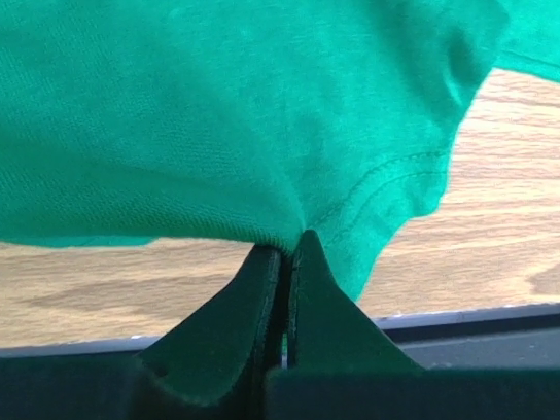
In terms of distance from the camera, by what margin does the surface at x=537, y=23 exceed the surface at x=108, y=6? I need it in mm. A rough figure will do.
=> About 44mm.
Depth to the surface at x=236, y=211, please. I need it in mm. A rough figure will do.
=> About 187mm.
Quick sanity check: the surface at x=491, y=228 more than 500mm out from the camera?
=> No.
Give the depth of the surface at x=459, y=4 relative to the camera. I need it in mm. A rough figure will do.
=> About 174mm.
At what distance from the camera does the surface at x=451, y=23 appear? I need it in mm. A rough figure will do.
=> About 174mm.
Could you tell me how far apart the surface at x=537, y=23 and the surface at x=236, y=211 really are? I need it in mm. A rough figure will do.
=> About 105mm.
How much is the distance from the surface at x=108, y=6 to the surface at x=491, y=228? I need it in mm. A rough figure will do.
=> About 158mm.
